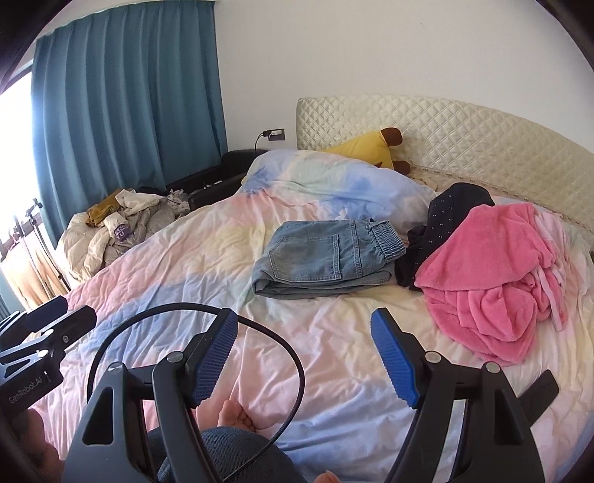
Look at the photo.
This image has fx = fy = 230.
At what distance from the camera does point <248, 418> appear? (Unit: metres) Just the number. 0.287
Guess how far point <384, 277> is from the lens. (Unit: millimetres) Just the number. 456
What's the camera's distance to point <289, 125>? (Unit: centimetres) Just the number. 135.2
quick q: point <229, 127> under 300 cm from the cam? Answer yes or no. yes
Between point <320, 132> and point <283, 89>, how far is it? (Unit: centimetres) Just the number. 47.1
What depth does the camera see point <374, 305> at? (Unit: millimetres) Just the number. 447
